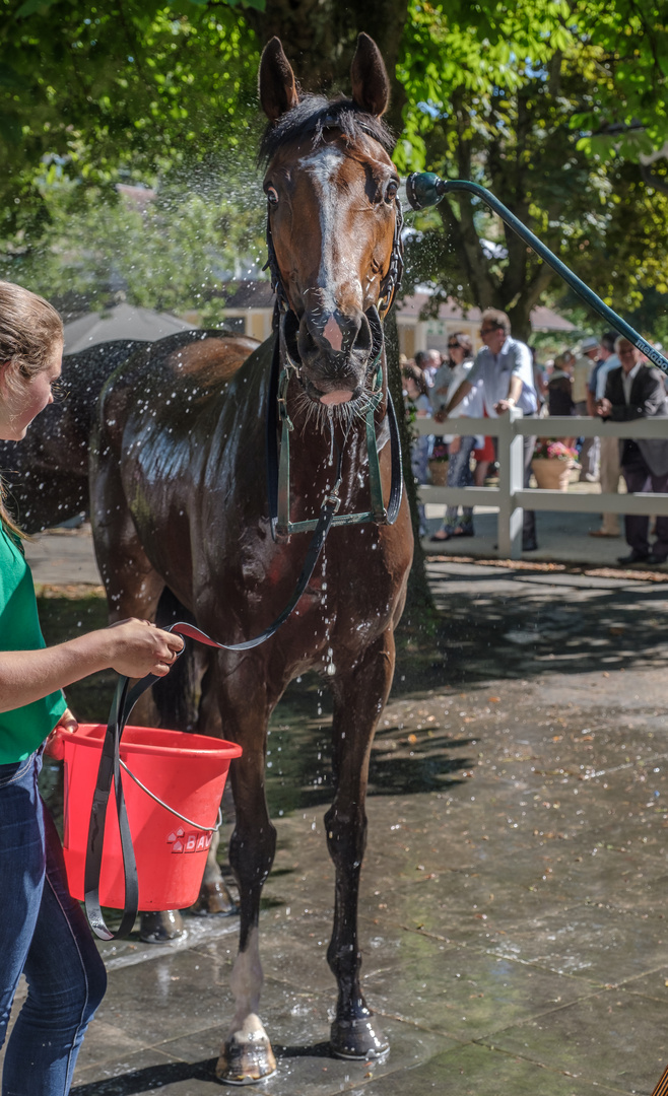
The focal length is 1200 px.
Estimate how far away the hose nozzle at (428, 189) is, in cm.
368.6
